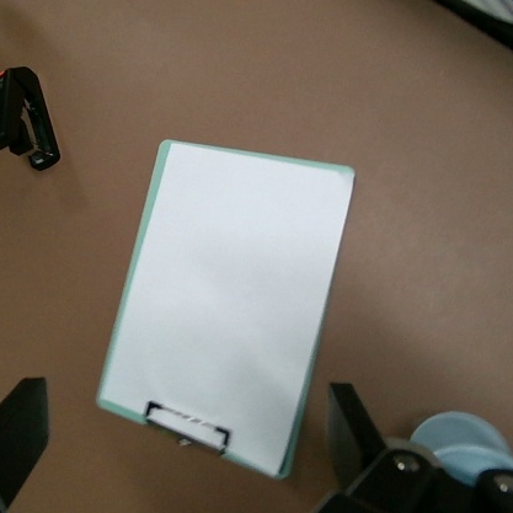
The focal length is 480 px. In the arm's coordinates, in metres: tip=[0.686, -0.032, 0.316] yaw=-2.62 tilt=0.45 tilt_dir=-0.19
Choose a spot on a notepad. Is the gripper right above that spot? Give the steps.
Notepad: pixel (218, 327)
Going straight down, the gripper lands at: (322, 333)
Error right in the image ≈ -0.106 m
Error up in the image ≈ 0.004 m
Image right, in the arm's axes = (cos(yaw), sin(yaw)) = (cos(-2.62), sin(-2.62)) = (-0.867, -0.498)
Image up, in the arm's axes = (-sin(yaw), cos(yaw)) = (0.498, -0.867)
Move = error right × image right + error up × image up = -0.106 × (-0.867, -0.498) + 0.004 × (0.498, -0.867) = (0.094, 0.049) m
New position = tip + move = (0.686, -0.032) + (0.094, 0.049) = (0.780, 0.017) m
Distance to move = √(0.094² + 0.049²) = 0.106 m
Lined up (within 0.02 m)? 0.106 ≥ 0.02, so no
